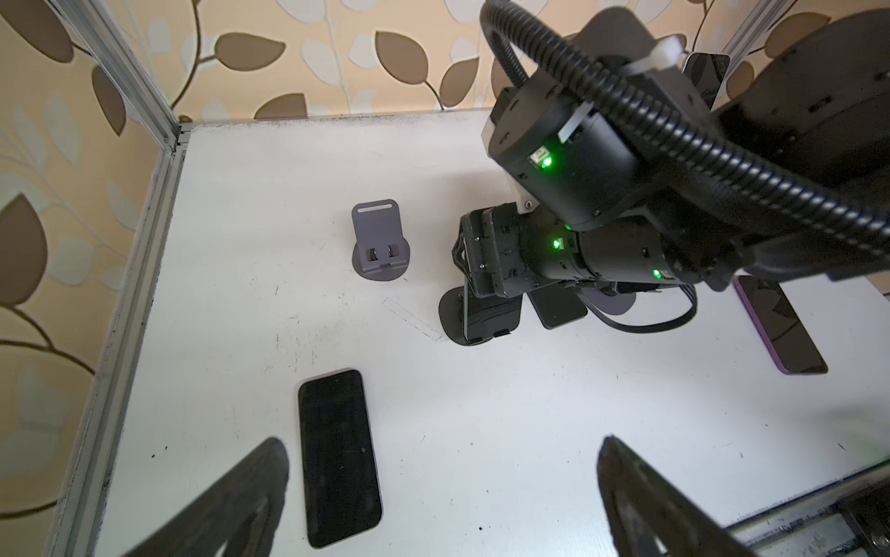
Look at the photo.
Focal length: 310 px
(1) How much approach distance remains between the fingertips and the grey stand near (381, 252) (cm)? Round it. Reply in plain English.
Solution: 31 centimeters.
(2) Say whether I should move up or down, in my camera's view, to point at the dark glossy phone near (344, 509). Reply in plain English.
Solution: The gripper should go down.
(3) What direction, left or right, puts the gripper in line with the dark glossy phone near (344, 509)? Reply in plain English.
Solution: That's left.
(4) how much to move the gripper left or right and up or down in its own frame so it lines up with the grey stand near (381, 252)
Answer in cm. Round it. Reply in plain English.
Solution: Go 8 centimeters to the left and 6 centimeters down.
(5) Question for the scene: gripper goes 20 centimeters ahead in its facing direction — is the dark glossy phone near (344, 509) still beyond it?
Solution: no
